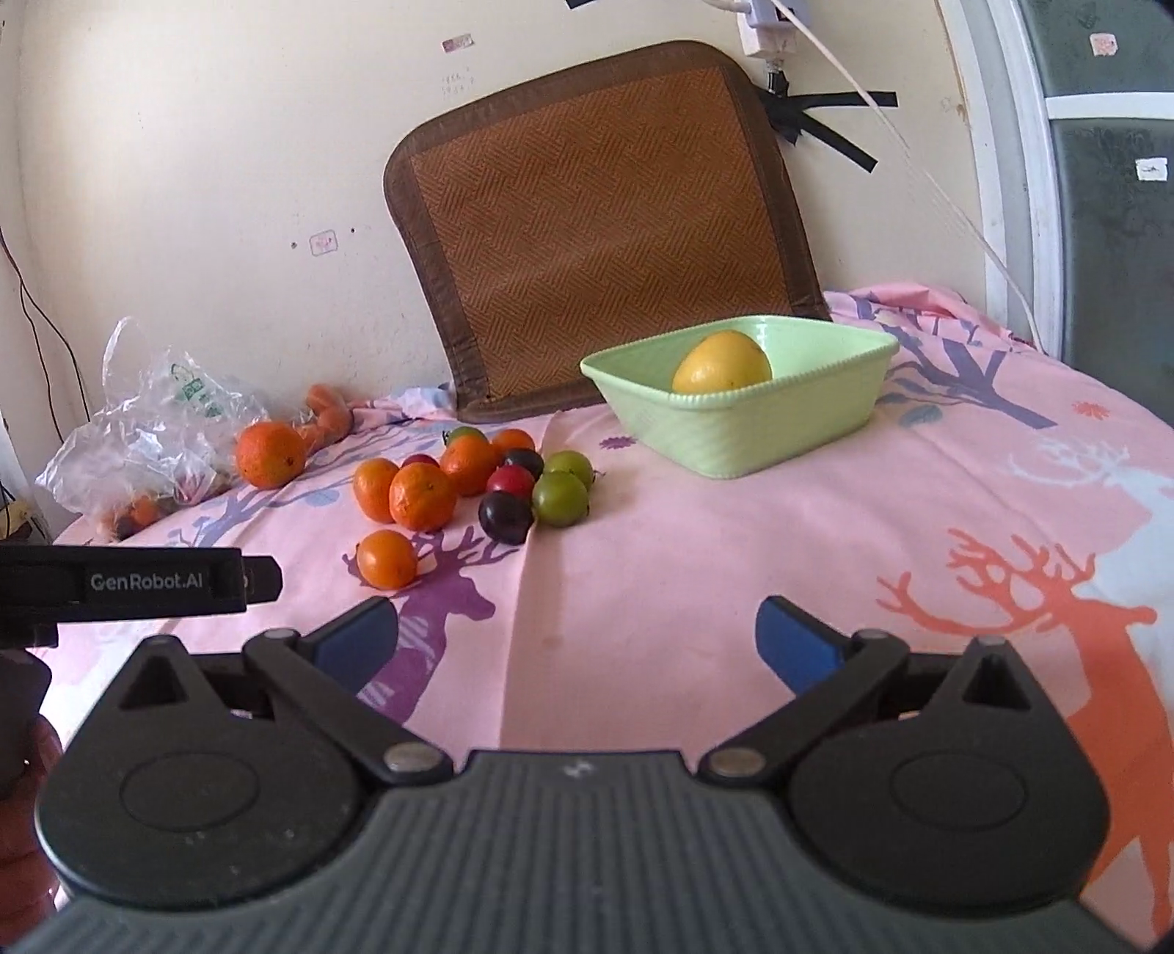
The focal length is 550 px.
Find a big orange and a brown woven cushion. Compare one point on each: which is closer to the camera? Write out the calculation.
Big orange: at (422, 501), depth ≈ 29.1 cm
Brown woven cushion: at (617, 200), depth ≈ 47.9 cm
Comparison: 29.1 < 47.9
Closer: big orange
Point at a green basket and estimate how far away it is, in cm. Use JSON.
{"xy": [829, 369], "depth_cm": 26.0}
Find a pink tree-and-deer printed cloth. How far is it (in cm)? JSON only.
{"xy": [1004, 494], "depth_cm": 20.7}
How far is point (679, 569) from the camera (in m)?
0.226
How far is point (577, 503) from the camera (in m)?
0.275
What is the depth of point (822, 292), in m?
0.498
